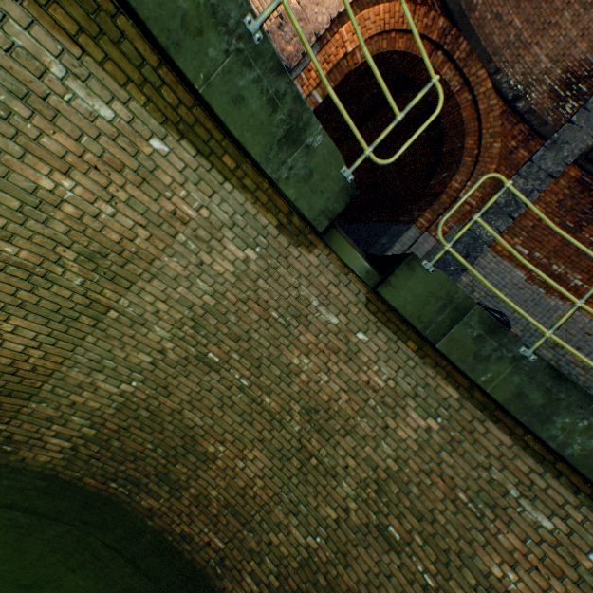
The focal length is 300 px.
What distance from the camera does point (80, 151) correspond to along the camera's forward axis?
94.2 inches

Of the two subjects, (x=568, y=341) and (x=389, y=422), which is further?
(x=568, y=341)

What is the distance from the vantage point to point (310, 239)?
12.0 ft

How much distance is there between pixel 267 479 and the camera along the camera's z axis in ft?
13.5

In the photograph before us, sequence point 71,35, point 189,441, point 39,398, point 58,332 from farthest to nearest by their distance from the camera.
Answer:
point 189,441, point 39,398, point 58,332, point 71,35

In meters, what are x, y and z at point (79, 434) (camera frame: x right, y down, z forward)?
(-2.63, 1.66, 3.66)

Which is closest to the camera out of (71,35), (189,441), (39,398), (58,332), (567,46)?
(71,35)

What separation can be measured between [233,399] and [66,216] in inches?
107

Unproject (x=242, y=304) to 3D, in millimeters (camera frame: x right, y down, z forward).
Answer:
(-657, 91, 3685)

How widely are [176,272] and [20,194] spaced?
137cm

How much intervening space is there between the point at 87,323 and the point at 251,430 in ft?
7.80

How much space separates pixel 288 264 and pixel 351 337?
127 centimetres

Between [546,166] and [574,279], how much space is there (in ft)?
8.13

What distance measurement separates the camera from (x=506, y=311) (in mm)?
6565

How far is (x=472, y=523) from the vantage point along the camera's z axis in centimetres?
346

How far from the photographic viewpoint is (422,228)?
698cm

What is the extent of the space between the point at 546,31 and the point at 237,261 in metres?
8.64

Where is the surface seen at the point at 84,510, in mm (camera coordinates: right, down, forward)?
(-2804, 2841, 4015)

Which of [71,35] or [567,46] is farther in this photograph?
[567,46]

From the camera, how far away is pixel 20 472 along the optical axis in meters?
3.59

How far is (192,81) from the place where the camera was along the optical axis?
2257 millimetres

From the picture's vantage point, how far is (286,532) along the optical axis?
13.2 ft
